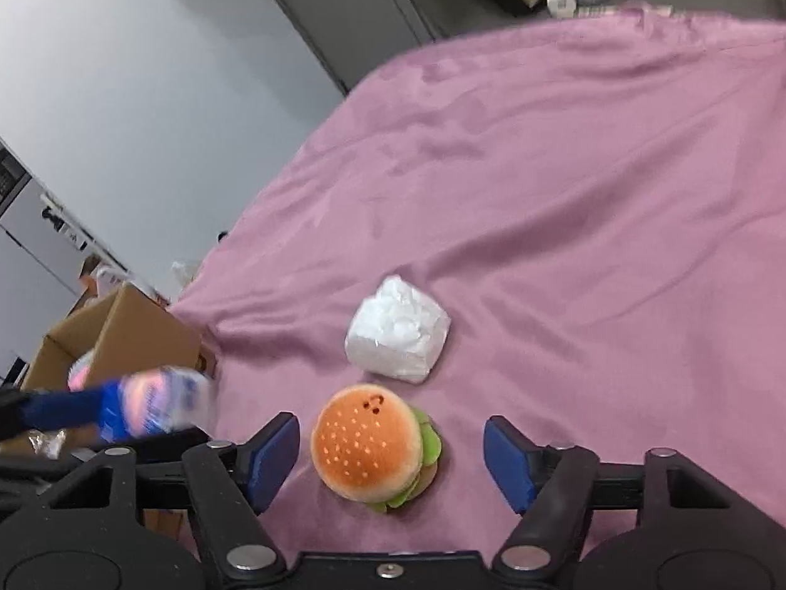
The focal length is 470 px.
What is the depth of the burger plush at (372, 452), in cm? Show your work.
True span ~ 4.8 cm
Edge pixels: (343, 497), (405, 403)
Span in pixels = sqrt((405 - 343)**2 + (497 - 403)**2) = 113 px
Distance from the camera = focal length * true span / span in pixels = 470 * 4.8 / 113 = 20.0 cm
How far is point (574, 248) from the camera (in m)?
0.22
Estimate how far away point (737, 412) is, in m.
0.13
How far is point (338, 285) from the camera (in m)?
0.31
